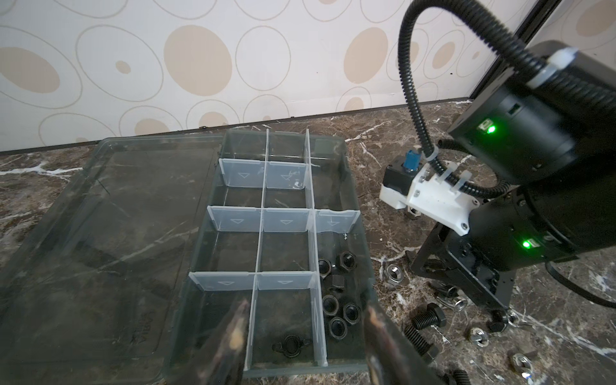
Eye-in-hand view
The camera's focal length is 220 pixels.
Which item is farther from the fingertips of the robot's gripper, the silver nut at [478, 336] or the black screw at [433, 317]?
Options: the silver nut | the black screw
the silver nut
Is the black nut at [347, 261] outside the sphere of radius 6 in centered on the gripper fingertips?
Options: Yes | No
Yes
